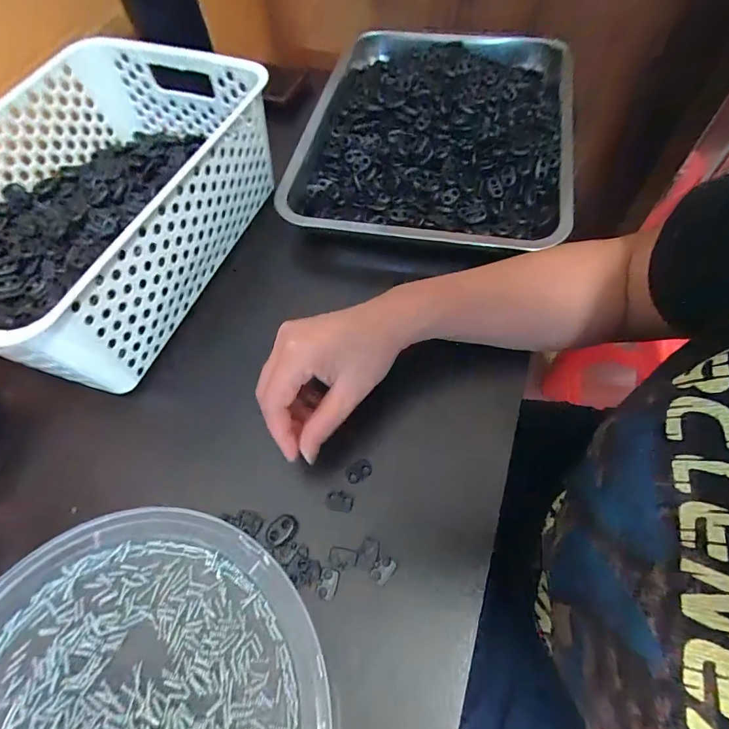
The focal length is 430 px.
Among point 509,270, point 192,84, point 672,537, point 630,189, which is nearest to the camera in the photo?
point 672,537

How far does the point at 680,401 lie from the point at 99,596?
1.182 feet

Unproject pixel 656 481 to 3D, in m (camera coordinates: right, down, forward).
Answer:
(0.151, 0.060, 0.220)

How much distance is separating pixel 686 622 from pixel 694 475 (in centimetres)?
6.5

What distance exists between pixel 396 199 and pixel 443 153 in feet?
0.23

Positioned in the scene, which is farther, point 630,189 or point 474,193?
point 630,189

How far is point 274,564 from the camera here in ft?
0.88

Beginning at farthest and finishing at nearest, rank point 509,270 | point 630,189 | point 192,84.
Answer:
point 630,189
point 192,84
point 509,270

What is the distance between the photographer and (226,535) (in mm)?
279

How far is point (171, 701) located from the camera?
0.801 feet

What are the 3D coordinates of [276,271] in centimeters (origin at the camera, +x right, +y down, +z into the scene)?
(-10.0, -10.6, 48.4)

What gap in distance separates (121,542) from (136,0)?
21.05 inches

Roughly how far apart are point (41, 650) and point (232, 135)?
15.26 inches

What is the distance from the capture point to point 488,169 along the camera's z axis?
42.8cm

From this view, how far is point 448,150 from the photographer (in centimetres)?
44.2

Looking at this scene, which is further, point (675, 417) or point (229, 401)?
point (229, 401)

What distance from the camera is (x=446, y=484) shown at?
1.265 feet

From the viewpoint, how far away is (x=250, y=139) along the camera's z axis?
1.243 ft

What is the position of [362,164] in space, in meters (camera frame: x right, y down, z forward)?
(-0.002, -0.211, 0.445)

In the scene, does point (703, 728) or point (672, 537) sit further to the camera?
point (672, 537)

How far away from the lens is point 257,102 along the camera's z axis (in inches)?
14.72

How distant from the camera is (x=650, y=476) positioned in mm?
223
